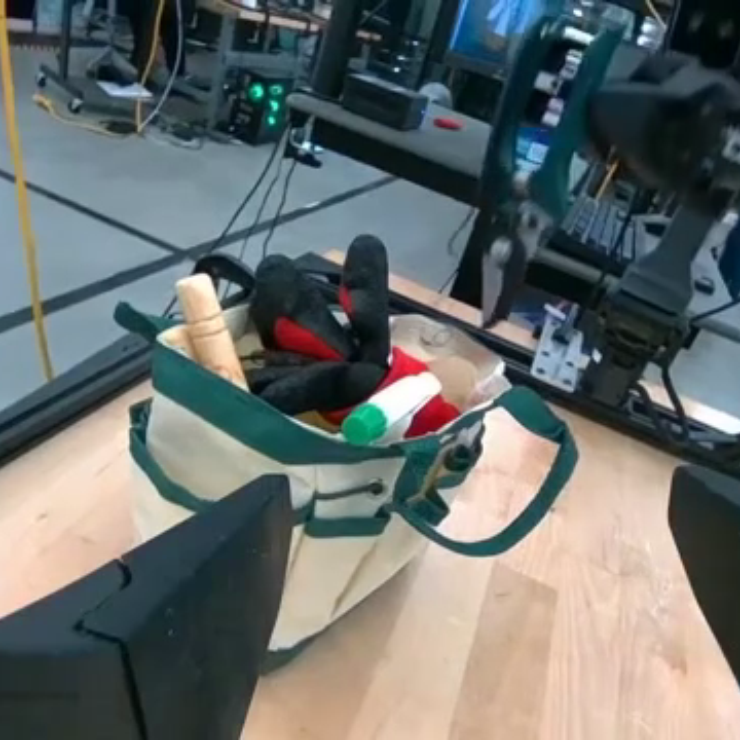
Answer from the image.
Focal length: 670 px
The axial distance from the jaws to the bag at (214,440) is 5.4 inches.
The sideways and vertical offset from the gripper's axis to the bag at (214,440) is 3.5 inches left and 2.2 inches down.
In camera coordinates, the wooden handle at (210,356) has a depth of 10.5 inches.
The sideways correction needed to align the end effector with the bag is 3.5 inches left.
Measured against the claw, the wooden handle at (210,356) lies left.
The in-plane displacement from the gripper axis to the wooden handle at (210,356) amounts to 3.6 inches left and 1.1 inches down.
